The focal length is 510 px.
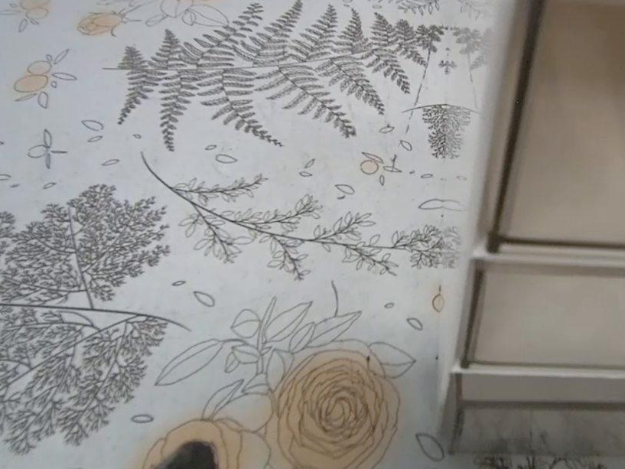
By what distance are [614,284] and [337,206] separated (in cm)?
13.8

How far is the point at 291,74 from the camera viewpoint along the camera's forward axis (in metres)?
0.255

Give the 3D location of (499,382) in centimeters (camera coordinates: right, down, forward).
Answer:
(4.2, 3.2, 11.4)

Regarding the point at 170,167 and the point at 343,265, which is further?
the point at 170,167

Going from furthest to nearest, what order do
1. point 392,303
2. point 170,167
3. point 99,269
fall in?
point 170,167
point 99,269
point 392,303

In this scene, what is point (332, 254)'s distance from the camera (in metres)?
0.198

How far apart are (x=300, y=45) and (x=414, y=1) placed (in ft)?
0.230

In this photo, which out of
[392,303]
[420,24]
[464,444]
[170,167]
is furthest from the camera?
[420,24]

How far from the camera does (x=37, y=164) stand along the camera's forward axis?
0.241 metres

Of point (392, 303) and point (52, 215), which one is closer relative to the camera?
point (392, 303)

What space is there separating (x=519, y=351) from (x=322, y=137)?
0.145 m

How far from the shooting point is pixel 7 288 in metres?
0.212

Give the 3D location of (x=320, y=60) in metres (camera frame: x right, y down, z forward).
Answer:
(0.005, -0.081, 0.258)

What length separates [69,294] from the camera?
20.6cm

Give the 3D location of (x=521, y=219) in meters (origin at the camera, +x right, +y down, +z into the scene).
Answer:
(0.030, -0.002, 0.071)

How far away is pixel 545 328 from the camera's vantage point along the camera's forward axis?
9.5 cm

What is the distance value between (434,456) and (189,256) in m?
0.108

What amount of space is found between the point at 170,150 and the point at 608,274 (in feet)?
0.640

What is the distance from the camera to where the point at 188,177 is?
0.746ft

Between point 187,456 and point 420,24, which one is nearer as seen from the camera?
point 187,456

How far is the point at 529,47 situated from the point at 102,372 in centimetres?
17.3

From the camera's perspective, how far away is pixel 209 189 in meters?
0.223

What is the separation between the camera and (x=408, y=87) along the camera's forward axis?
240 millimetres
